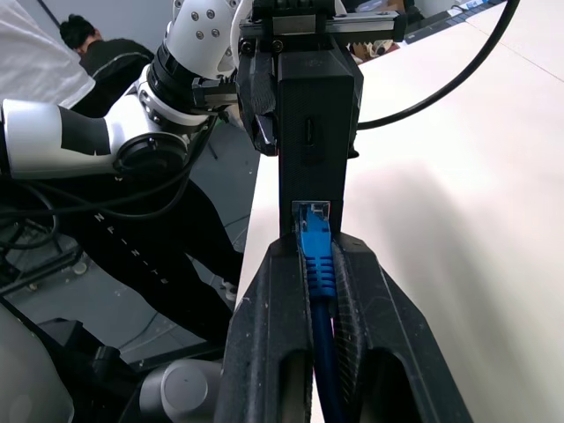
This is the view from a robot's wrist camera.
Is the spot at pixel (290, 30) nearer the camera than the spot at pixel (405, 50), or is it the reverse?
The spot at pixel (290, 30)
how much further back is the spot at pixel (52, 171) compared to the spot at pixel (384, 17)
0.138 m
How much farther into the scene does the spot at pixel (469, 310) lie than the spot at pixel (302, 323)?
0.188 m
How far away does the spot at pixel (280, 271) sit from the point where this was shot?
0.071 m
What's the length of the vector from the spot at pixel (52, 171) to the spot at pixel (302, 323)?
0.290 m
